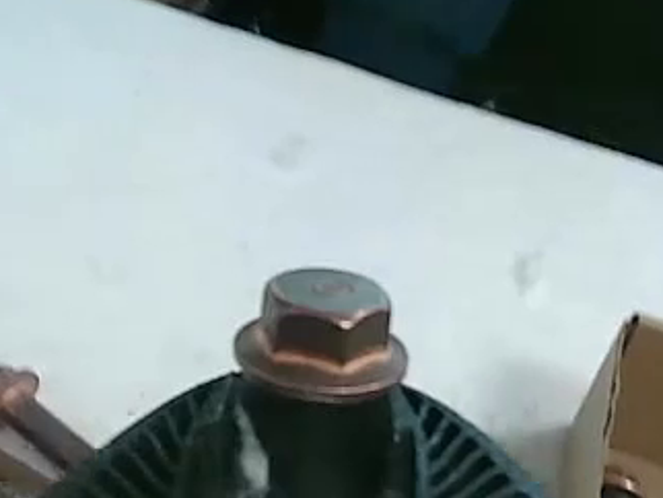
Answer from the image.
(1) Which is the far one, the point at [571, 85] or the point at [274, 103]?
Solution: the point at [571, 85]
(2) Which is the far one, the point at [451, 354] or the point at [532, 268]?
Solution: the point at [532, 268]
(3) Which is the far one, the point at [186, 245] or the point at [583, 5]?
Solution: the point at [583, 5]
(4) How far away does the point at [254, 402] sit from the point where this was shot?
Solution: approx. 4.6 in
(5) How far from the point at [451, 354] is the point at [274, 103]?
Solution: approx. 7.3 in
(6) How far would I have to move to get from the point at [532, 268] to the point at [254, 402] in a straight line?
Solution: approx. 10.9 in
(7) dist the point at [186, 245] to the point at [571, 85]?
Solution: approx. 18.2 in
